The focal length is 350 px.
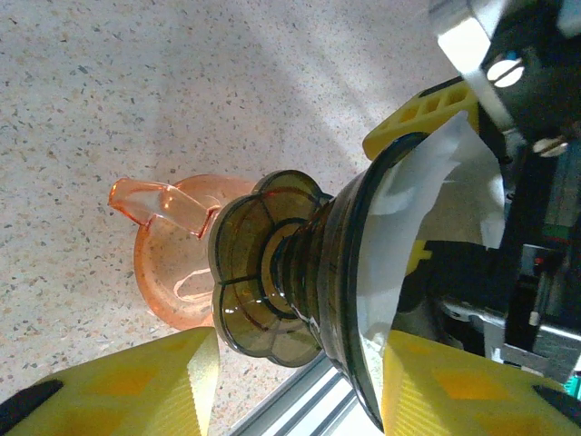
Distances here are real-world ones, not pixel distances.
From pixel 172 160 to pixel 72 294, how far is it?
0.099m

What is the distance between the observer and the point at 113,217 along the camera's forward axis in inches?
8.08

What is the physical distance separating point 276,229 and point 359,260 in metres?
0.080

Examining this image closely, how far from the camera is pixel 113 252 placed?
0.205m

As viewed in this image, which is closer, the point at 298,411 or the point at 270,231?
the point at 270,231

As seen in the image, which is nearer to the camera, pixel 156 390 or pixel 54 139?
pixel 156 390

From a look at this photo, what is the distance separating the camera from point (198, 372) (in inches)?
2.98

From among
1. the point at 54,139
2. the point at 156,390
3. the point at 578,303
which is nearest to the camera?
the point at 156,390

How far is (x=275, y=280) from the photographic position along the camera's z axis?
0.162m

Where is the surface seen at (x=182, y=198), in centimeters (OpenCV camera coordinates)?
(-4.8, -0.8, 15.7)

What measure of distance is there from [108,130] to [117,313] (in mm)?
107

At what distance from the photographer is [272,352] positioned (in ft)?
0.537

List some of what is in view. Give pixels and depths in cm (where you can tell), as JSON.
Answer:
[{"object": "coffee filter", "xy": [440, 185]}, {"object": "dripper", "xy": [299, 263], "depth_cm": 13.2}]

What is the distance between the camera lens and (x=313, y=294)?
114 mm

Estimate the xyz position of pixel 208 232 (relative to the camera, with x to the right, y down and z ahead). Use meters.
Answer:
(-0.039, 0.007, 0.168)

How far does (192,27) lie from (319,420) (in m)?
0.341

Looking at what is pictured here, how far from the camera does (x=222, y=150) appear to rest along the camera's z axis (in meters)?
0.259

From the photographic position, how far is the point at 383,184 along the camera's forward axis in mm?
100
